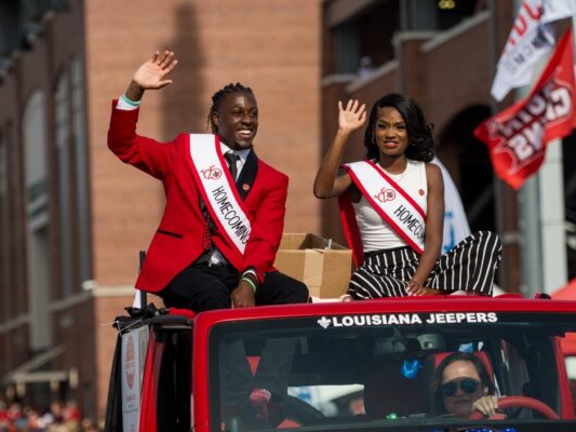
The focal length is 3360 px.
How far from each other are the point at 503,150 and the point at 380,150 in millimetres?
20009

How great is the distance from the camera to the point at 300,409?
12176 millimetres

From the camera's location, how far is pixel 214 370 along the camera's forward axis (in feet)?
40.0

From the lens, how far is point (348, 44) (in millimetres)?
78617

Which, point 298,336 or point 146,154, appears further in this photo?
point 146,154

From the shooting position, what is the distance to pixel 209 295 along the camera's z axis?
45.5ft

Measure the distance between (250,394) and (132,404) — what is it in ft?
4.55

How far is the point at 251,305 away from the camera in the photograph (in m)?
13.7

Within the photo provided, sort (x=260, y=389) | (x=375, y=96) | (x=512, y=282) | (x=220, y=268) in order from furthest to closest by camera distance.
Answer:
(x=375, y=96), (x=512, y=282), (x=220, y=268), (x=260, y=389)

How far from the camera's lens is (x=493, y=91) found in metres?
34.1

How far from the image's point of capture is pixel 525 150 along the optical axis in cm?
3462

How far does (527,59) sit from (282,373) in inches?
863

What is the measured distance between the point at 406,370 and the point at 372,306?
32cm

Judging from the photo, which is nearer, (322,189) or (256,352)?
(256,352)

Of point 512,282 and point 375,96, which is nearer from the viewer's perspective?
point 512,282

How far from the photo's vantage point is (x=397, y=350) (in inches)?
487

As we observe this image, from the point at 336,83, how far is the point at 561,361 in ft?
216

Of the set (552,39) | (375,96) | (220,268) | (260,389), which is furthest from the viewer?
(375,96)

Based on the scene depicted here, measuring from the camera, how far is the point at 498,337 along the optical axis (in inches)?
502

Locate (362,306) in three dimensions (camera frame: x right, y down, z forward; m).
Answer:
(0.28, 0.33, 12.46)

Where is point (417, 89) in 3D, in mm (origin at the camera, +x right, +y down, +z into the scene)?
(2505, -2452, 64872)

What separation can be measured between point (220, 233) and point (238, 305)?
838mm

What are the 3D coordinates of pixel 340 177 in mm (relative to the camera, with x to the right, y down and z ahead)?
(238, -172, 15071)
